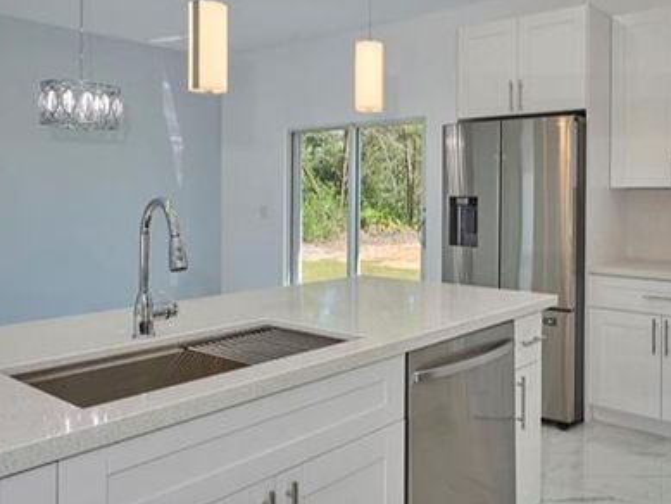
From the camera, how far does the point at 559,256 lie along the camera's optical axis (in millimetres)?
3608

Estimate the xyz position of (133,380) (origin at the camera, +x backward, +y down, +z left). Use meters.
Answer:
(-1.84, 0.33, 0.51)

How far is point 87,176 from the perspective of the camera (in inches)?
235

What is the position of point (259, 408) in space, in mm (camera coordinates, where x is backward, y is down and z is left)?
(-1508, 338, 152)

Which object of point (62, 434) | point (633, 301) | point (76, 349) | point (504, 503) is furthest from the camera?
point (633, 301)

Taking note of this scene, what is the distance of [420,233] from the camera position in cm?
524

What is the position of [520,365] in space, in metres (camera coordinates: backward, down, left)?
(-2.43, 0.42, -0.71)

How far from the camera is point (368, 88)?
2.56 m

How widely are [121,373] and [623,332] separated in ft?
9.00

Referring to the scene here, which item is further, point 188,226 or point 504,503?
point 188,226

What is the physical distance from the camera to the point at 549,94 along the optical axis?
3667 millimetres

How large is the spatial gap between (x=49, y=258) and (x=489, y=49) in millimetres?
3991

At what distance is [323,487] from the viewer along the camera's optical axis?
1666 mm

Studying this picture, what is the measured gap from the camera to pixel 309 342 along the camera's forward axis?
77.9 inches

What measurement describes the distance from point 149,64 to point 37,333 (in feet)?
15.8

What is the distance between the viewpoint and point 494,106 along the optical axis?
3.96 metres

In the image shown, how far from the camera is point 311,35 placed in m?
5.88

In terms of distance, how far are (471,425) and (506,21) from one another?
2679mm

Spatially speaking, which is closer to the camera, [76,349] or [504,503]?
[76,349]

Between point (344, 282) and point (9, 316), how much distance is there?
12.1 ft

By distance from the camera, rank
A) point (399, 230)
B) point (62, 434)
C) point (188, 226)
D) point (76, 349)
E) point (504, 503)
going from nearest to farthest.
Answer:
1. point (62, 434)
2. point (76, 349)
3. point (504, 503)
4. point (399, 230)
5. point (188, 226)

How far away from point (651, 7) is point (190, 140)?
4.43m
